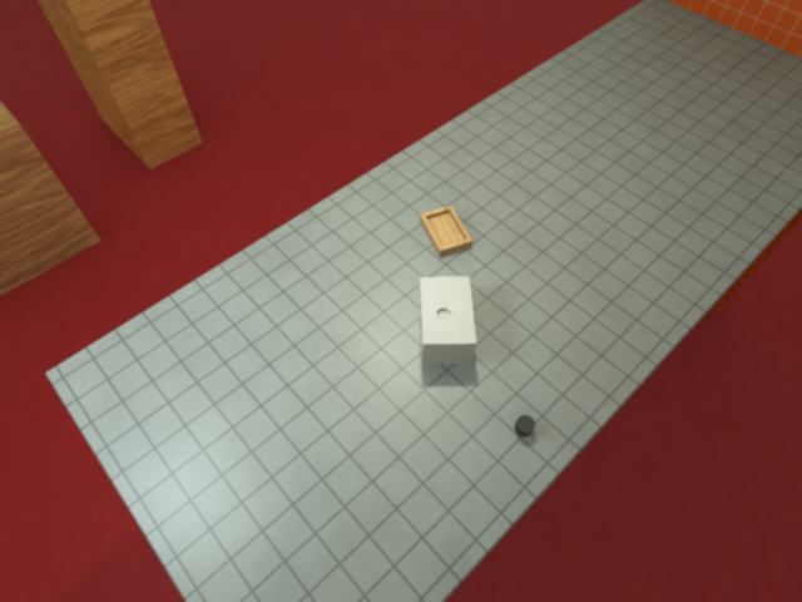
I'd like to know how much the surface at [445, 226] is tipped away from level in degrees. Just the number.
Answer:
0
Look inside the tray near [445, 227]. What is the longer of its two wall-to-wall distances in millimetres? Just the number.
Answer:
64
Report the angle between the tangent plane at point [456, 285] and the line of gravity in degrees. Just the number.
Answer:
90
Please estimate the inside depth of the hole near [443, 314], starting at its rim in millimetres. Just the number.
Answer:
5
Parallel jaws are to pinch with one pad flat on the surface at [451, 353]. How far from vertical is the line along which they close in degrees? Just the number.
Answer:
90
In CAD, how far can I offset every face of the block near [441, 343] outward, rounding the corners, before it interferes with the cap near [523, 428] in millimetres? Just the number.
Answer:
91
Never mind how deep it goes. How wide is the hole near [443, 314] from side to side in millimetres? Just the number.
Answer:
18
